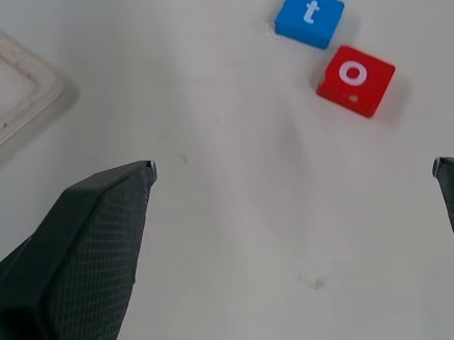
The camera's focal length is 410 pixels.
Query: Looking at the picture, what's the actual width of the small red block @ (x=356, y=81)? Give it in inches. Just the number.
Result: 1.2
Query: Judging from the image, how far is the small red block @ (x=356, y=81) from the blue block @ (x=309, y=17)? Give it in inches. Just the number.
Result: 1.8
